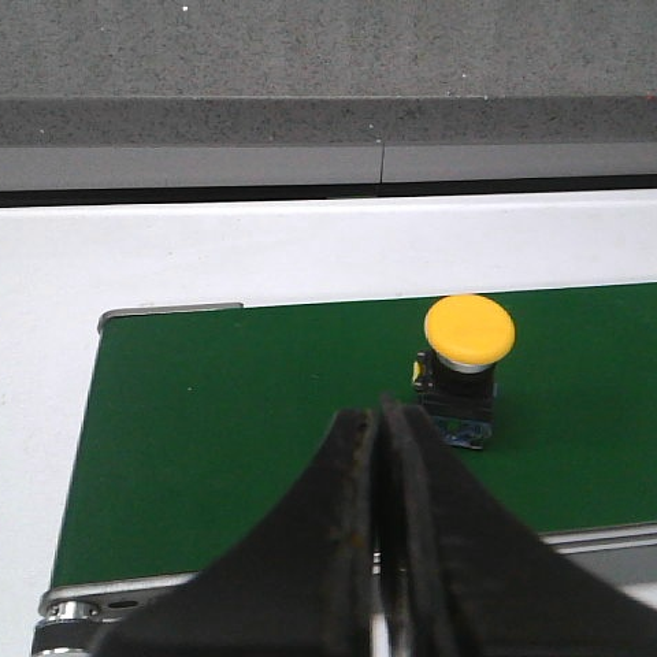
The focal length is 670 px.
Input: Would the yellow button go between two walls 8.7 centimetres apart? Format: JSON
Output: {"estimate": true}
